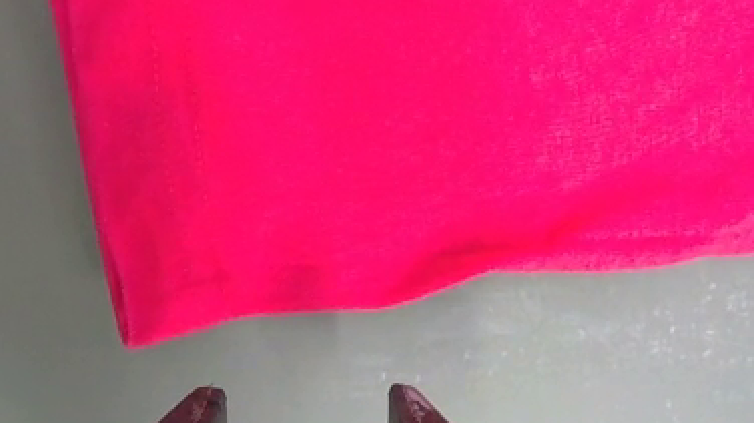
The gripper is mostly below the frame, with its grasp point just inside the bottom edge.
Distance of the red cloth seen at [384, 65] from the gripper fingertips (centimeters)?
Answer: The fingertips are 6.7 cm from the red cloth seen at [384, 65].
